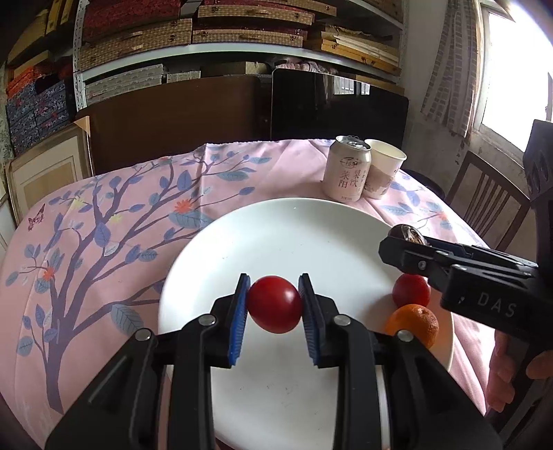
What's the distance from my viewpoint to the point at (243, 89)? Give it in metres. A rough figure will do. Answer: Along the camera's viewing axis, the point at (243, 89) is 0.82 metres out.
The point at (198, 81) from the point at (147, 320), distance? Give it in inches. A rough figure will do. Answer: The actual distance between the point at (198, 81) and the point at (147, 320) is close to 37 inches.
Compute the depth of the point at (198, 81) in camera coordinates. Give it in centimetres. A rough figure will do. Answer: Relative to the camera, the point at (198, 81) sits at a depth of 73 centimetres.
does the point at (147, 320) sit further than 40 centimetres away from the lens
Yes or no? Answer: no
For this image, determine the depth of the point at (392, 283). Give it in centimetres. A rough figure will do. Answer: The z-distance from the camera to the point at (392, 283) is 20 centimetres.
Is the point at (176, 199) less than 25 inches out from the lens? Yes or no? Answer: yes
